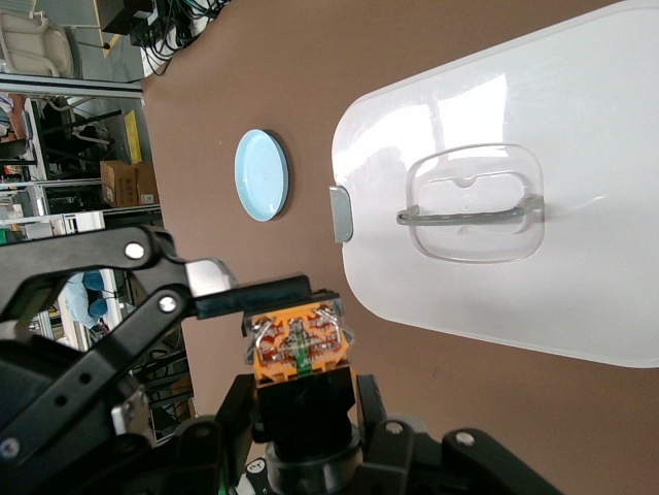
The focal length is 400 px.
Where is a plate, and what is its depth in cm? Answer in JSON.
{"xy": [262, 167], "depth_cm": 82.1}
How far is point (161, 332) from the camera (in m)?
0.15
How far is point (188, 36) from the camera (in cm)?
96.5
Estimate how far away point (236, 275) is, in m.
1.01
